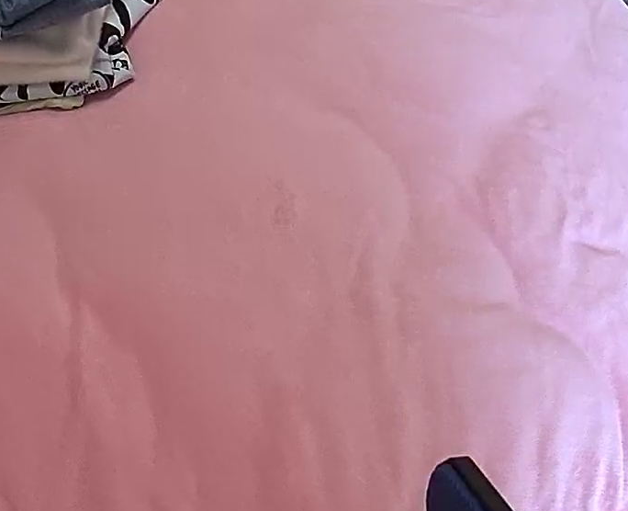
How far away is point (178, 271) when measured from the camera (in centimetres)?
48.5

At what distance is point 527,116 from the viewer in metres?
0.676

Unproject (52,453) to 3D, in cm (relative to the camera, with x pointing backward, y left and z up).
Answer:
(-38.6, 19.8, -15.4)

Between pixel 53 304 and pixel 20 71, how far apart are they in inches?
10.89

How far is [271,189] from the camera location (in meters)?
0.548

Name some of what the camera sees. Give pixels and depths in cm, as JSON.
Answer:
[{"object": "pink bed", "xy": [233, 247], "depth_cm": 50.8}]

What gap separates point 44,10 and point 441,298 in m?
0.481

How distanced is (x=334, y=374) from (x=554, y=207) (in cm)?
33.2

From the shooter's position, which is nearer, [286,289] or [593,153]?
[286,289]

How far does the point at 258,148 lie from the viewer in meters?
0.573

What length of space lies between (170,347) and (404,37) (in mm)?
517

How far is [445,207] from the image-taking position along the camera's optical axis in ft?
1.875

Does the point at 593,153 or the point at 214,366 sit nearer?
the point at 214,366

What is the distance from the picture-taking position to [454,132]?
0.631 metres

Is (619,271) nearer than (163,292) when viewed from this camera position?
No

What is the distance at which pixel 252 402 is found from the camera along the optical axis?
437mm

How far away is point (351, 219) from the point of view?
0.544 m

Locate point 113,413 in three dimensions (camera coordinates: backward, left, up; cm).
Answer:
(-41.2, 15.5, -12.4)
